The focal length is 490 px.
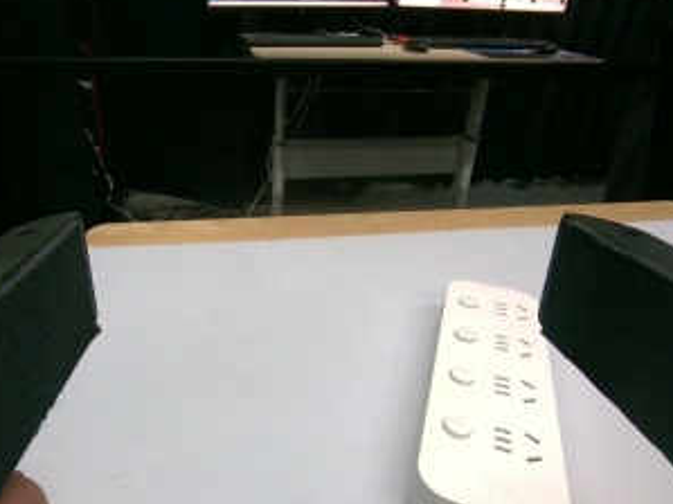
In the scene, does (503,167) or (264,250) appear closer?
(264,250)

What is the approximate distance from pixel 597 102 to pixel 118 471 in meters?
3.031

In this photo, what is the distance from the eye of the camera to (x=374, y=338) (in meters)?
0.379

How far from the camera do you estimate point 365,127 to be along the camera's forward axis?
2.501m

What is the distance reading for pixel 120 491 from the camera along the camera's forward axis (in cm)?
24.0

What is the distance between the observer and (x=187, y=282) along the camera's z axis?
42.6cm

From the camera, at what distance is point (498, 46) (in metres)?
1.653

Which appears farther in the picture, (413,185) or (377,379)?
(413,185)

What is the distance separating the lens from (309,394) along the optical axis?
318 mm

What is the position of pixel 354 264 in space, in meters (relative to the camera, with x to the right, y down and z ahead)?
(0.016, 0.012, 0.482)

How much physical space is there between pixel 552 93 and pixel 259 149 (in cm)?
157.2

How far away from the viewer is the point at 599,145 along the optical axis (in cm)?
284.2

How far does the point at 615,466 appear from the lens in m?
0.291

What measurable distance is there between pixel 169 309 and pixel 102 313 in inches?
2.10

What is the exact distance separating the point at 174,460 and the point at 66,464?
0.058m

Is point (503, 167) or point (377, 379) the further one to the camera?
point (503, 167)

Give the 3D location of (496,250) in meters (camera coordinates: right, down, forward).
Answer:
(0.165, -0.001, 0.532)

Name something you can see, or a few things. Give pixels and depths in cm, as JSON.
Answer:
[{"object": "power strip", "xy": [489, 403], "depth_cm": 28.6}]
